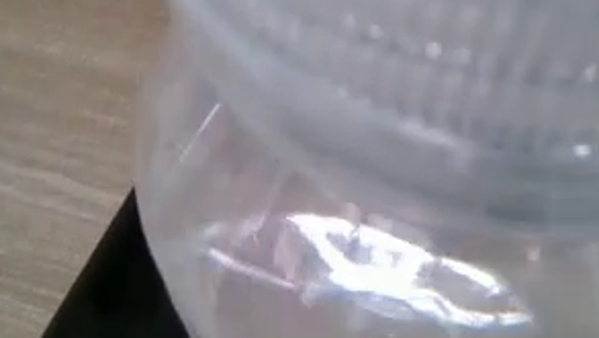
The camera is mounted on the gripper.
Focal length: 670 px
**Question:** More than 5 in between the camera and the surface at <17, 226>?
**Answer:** yes

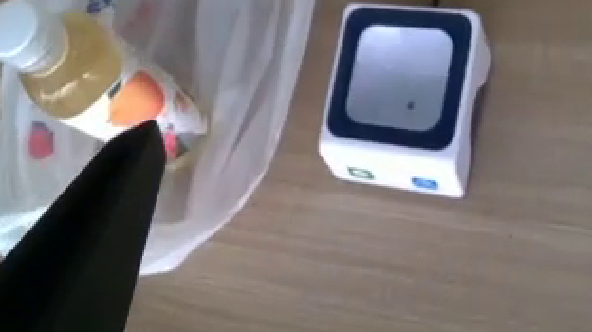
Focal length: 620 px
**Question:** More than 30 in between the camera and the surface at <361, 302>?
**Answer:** no

